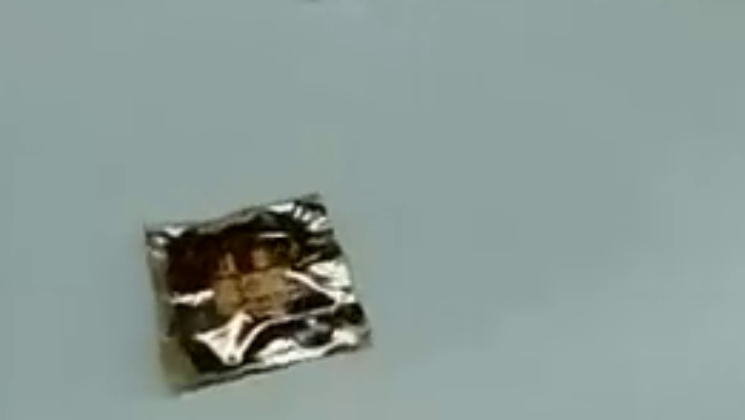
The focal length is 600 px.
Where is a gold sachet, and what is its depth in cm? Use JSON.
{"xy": [255, 292], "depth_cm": 19.2}
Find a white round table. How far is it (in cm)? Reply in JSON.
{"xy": [506, 150], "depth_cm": 24.3}
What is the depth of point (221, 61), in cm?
26.9
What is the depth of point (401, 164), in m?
0.233
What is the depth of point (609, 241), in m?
0.217
